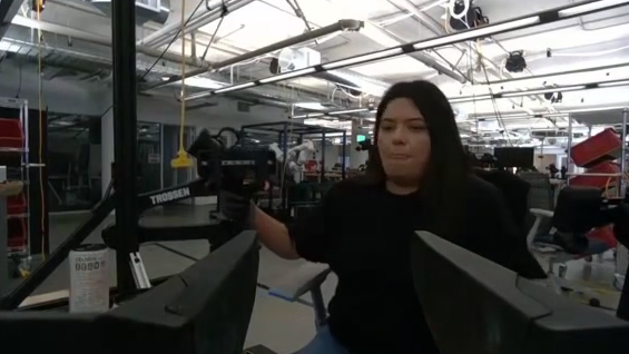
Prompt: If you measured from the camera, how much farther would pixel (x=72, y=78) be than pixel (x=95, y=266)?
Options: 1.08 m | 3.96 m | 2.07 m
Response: 3.96 m

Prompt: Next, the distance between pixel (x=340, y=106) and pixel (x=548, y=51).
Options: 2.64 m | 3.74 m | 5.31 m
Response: 2.64 m

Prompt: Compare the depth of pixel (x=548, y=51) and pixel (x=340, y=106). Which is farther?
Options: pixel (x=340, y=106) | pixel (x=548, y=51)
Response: pixel (x=340, y=106)

